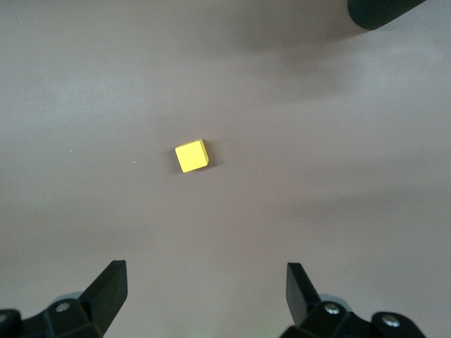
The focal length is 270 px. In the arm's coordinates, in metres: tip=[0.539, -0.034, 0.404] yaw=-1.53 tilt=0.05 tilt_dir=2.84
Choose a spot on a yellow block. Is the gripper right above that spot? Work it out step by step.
Yellow block: pixel (192, 155)
Going straight down, the gripper lands at: (223, 167)
Offset right in the image ≈ -0.055 m
Offset up in the image ≈ 0.030 m
Image right, in the arm's axes = (cos(yaw), sin(yaw)) = (cos(-1.53), sin(-1.53)) = (0.041, -0.999)
Image up, in the arm's axes = (-sin(yaw), cos(yaw)) = (0.999, 0.041)
Move = offset right * image right + offset up * image up = -0.055 * (0.041, -0.999) + 0.030 * (0.999, 0.041) = (0.028, 0.056) m
New position = tip + move = (0.539, -0.034) + (0.028, 0.056) = (0.567, 0.022) m
Length of the move = sqrt(0.028^2 + 0.056^2) = 0.063 m
Lined up (within 0.02 m)? 0.063 >= 0.02, so no
